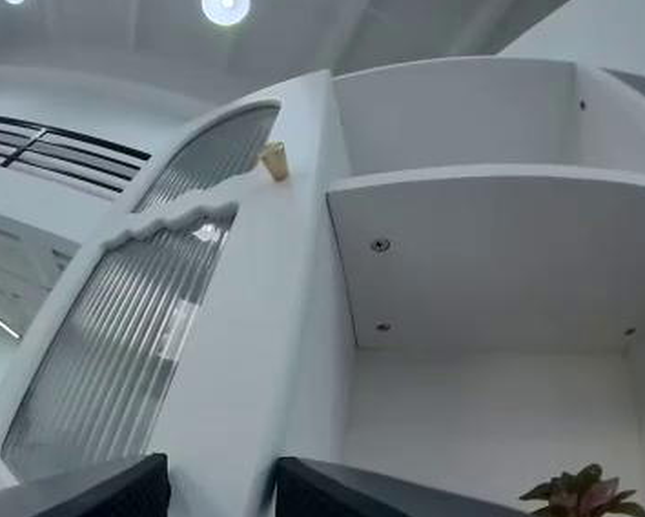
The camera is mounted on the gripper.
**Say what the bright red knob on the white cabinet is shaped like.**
The knob is gold, not red; it's a tapered cylinder.

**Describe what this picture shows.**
Looking up from below, the picture shows a white cabinet with ribbed glass panels, a gold knob and open shelves, with a leafy plant at the lower right and dark gripper fingers along the bottom edge.

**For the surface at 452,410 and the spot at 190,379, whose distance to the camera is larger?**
The surface at 452,410

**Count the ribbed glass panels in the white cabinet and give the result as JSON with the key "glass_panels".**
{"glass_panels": 2}

